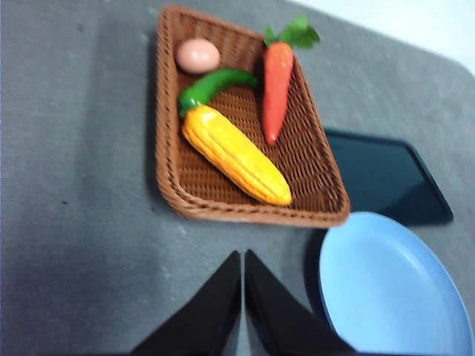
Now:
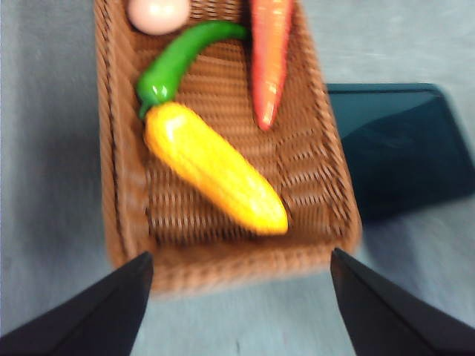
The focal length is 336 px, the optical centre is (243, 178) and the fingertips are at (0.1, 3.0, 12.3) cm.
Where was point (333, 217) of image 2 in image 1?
[327, 198]
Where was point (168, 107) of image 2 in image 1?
[204, 106]
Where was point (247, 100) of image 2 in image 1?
[257, 125]
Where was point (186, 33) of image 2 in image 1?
[216, 72]
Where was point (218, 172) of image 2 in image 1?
[239, 152]
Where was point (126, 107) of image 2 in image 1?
[174, 106]
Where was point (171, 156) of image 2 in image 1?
[203, 138]
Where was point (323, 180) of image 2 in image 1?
[317, 174]
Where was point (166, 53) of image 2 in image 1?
[202, 80]
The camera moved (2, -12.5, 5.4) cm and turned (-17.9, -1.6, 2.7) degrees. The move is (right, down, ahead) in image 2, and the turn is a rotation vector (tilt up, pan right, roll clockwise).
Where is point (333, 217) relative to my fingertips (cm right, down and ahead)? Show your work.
In image 1: (327, 198)
Lens distortion: small
With the camera's turn undone = (327, 198) rotated by (17.9, 1.6, -2.7) degrees = (338, 86)
Shift in y = 86 − 217 = -131 px
Pixels from centre = 86 − 178 = -92 px
Depth = (focal length × move down − pixels from centre × move ahead) ÷ shift = (336 × (-12.5) − (-92) × 5.4) ÷ (-131) = (-4200 − (-496.8)) ÷ (-131) = -3703.2 ÷ (-131) = 28.3 cm
Right of the camera = (x − centre x) × depth ÷ focal length = (333 − 243) × 28.3 ÷ 336 = 7.6 cm
Down from the camera = (y − centre y) × depth ÷ focal length = (217 − 178) × 28.3 ÷ 336 = 3.3 cm
Offset = (right, down, depth) − fingertips = (7.6, 3.3, 28.3) − (0.1, 3.0, 12.3) = (7.5, 0.3, 16.0) cm
Between the fingers? no
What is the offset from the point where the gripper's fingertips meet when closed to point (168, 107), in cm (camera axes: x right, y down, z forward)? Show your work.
In image 1: (204, 106)
Lens distortion: small
With the camera's turn undone = (204, 106) rotated by (17.9, 1.6, -2.7) degrees = (203, -13)
Shift in y = -13 − 107 = -120 px
Pixels from centre = -13 − 178 = -191 px
Depth = (focal length × move down − pixels from centre × move ahead) ÷ shift = (336 × (-12.5) − (-191) × 5.4) ÷ (-120) = (-4200 − (-1031.4)) ÷ (-120) = -3168.6 ÷ (-120) = 26.4 cm
Right of the camera = (x − centre x) × depth ÷ focal length = (168 − 243) × 26.4 ÷ 336 = -5.9 cm
Down from the camera = (y − centre y) × depth ÷ focal length = (107 − 178) × 26.4 ÷ 336 = -5.6 cm
Offset = (right, down, depth) − fingertips = (-5.9, -5.6, 26.4) − (0.1, 3.0, 12.3) = (-6.0, -8.6, 14.1) cm
Between the fingers? no
